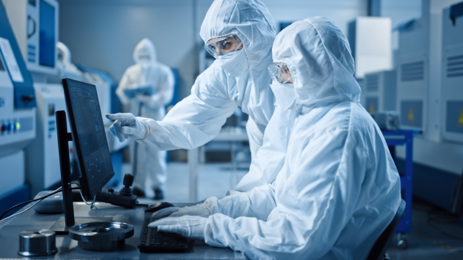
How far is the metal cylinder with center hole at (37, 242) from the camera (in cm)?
74.1
